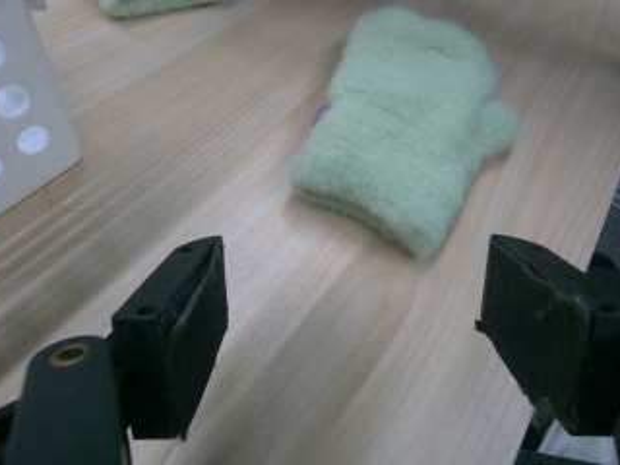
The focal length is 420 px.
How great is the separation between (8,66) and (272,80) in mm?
103

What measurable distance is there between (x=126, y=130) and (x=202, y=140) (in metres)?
0.028

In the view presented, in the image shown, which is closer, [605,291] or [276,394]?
[605,291]

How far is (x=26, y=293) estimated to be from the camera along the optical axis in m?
0.124

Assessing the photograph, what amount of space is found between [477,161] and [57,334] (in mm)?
150

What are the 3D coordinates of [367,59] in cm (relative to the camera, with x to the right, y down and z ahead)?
(2.3, -6.9, 16.7)

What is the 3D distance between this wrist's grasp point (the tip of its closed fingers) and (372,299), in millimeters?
32

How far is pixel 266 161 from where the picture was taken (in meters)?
0.164

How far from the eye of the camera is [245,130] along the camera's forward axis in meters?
0.170

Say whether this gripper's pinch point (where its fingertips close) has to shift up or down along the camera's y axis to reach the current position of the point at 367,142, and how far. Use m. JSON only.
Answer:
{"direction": "up", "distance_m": 0.039}

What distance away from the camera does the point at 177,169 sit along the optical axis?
155mm

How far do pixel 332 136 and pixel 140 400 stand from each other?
10.6 centimetres

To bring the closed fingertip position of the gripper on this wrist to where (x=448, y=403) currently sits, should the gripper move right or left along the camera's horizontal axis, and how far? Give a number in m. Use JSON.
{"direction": "right", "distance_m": 0.029}

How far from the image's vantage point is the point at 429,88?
16.1 centimetres

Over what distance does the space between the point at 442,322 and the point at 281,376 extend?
5.7cm

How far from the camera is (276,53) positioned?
19.7 cm

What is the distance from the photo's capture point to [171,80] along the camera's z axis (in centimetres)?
17.7

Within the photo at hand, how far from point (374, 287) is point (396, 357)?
2.4 centimetres

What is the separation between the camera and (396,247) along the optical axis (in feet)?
0.500

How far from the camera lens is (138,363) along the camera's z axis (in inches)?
2.63

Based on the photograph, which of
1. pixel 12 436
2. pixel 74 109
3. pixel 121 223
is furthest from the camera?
pixel 74 109

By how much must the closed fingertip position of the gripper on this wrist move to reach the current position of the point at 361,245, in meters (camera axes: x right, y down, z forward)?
(0.005, -0.003, 0.038)

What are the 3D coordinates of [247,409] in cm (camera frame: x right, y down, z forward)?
(-1.7, 4.9, 11.7)

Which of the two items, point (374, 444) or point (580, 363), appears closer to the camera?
point (580, 363)

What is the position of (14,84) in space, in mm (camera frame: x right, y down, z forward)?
(-76, -38, 110)

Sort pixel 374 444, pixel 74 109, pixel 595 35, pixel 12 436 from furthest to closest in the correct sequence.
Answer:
pixel 595 35
pixel 74 109
pixel 374 444
pixel 12 436

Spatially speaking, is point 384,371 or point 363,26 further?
point 363,26
